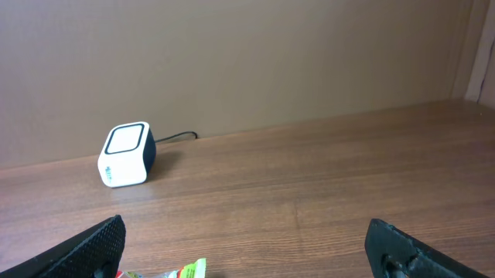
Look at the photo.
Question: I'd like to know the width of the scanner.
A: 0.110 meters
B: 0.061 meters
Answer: A: 0.110 meters

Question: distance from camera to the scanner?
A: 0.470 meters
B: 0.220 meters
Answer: A: 0.470 meters

